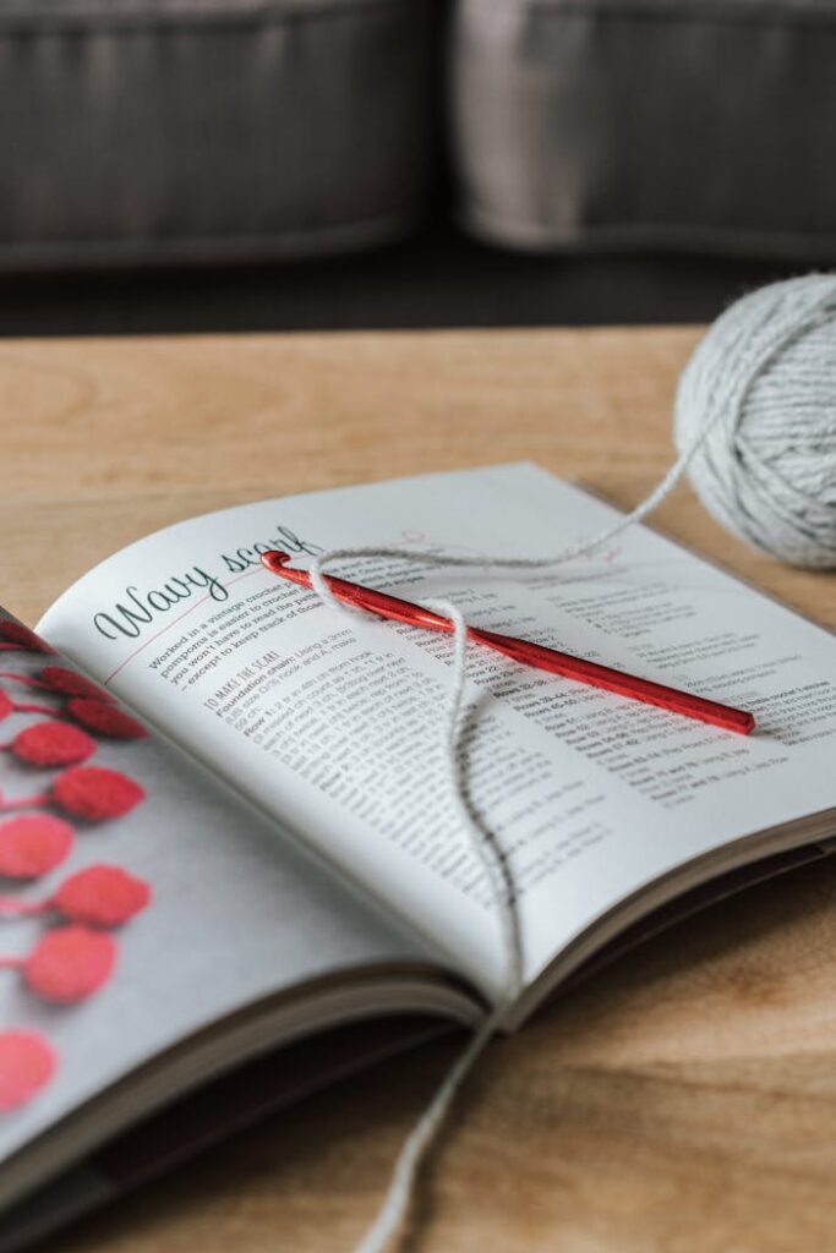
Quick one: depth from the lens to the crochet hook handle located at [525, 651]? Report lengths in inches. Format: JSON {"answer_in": 23.2}
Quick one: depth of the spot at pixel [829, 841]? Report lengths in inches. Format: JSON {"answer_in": 21.7}
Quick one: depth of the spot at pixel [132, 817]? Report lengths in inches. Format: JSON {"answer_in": 20.3}
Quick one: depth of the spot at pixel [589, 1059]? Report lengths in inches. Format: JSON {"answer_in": 19.8}
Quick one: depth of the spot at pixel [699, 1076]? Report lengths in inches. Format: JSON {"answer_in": 19.8}
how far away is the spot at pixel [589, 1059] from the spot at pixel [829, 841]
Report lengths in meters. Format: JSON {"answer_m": 0.089}
